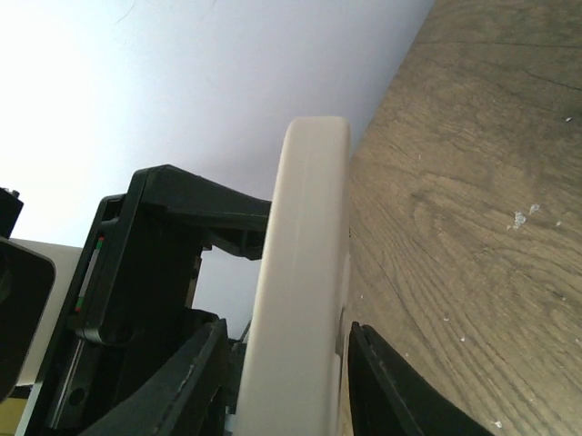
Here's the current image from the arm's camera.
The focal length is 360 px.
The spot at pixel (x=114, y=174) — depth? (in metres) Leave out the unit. 0.635
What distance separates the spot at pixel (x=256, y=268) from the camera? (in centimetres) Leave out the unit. 78.9
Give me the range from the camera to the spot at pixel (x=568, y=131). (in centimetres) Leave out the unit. 28.6
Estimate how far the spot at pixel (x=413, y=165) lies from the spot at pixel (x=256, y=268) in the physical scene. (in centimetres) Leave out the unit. 44.2
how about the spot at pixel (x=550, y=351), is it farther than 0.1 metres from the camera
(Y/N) Y
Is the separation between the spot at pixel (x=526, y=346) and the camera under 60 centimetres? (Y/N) Y
